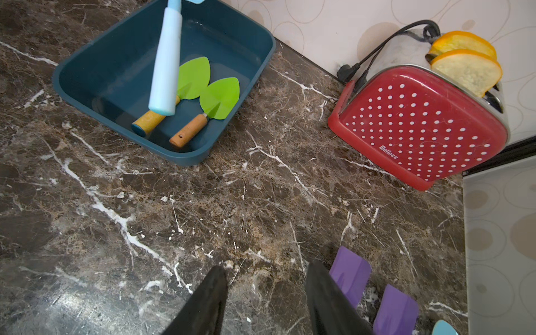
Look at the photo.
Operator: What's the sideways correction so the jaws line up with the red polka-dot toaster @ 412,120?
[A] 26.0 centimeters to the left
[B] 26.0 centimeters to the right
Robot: [B]
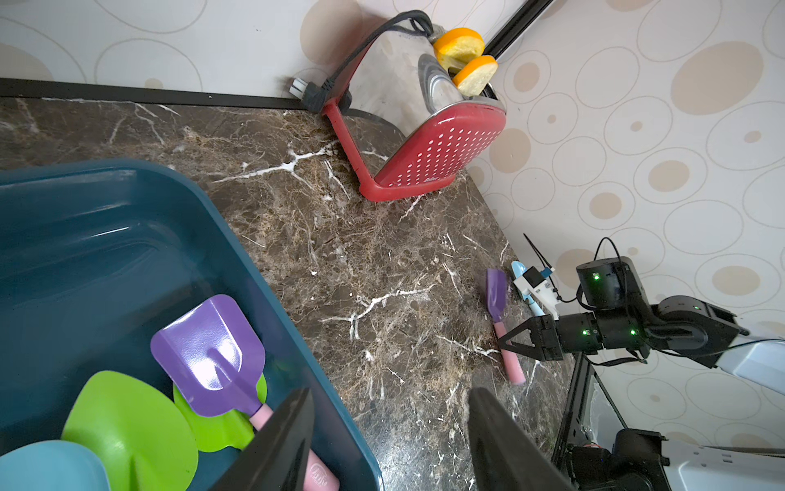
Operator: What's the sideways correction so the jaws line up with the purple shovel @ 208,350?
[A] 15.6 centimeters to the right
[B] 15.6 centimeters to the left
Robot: [B]
